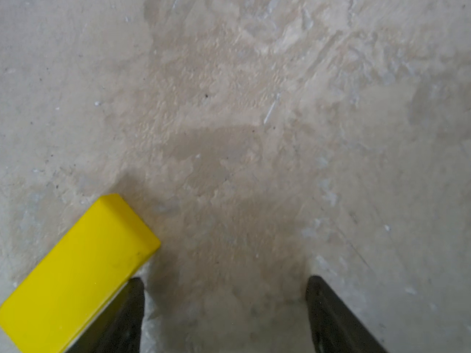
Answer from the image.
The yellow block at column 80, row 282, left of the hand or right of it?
Left.
